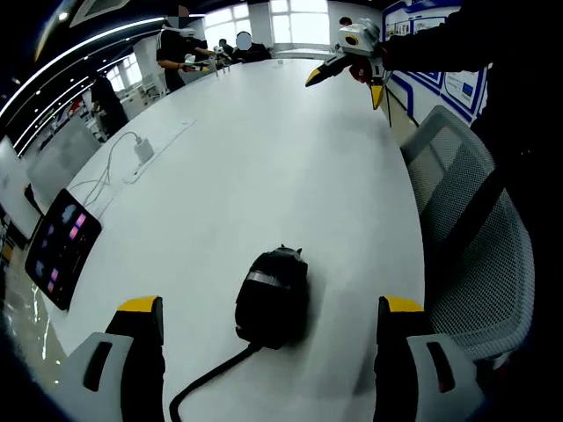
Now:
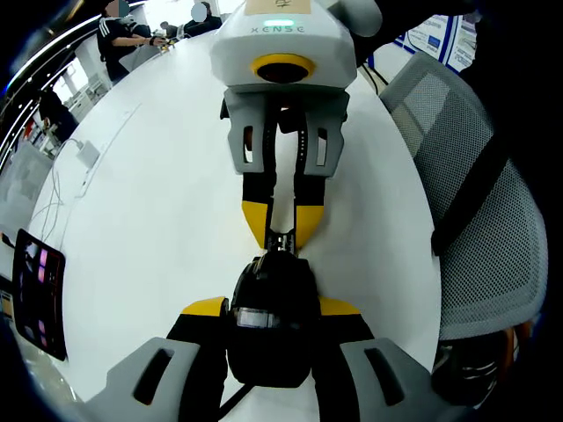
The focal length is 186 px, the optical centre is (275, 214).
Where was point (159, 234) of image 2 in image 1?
[201, 224]
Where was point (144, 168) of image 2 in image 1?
[196, 172]
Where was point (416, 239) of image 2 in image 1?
[406, 267]
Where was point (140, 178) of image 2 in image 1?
[191, 179]
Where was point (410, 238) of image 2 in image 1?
[401, 265]
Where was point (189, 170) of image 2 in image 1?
[234, 182]
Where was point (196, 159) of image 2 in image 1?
[241, 175]
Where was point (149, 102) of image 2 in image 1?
[204, 117]
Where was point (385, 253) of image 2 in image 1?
[376, 272]
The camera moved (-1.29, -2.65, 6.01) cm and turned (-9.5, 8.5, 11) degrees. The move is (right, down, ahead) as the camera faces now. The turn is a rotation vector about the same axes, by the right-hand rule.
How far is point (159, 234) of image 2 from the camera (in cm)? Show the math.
In image 1: (201, 224)
Lens distortion: too large to triangulate
Depth by eye ≈ 19.0 cm
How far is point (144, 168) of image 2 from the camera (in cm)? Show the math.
In image 1: (196, 172)
Lens distortion: too large to triangulate
Depth by eye ≈ 23.3 cm
